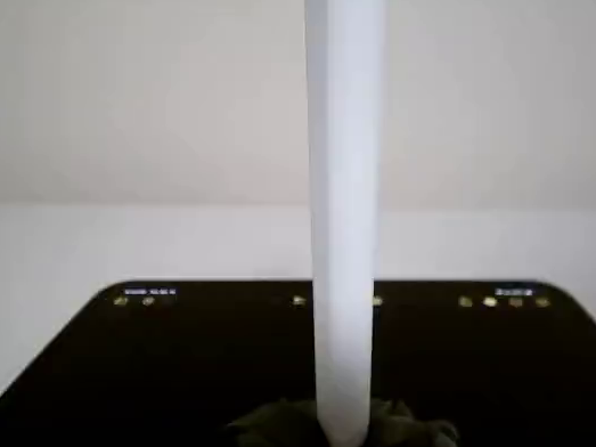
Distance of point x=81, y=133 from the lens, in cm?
31.5 cm.
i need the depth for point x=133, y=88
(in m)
0.306 m.
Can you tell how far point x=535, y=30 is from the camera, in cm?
29.0 cm.
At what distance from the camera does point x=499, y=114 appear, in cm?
30.4 cm.
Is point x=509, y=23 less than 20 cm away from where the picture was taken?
No.
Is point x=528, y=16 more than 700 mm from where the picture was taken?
No.
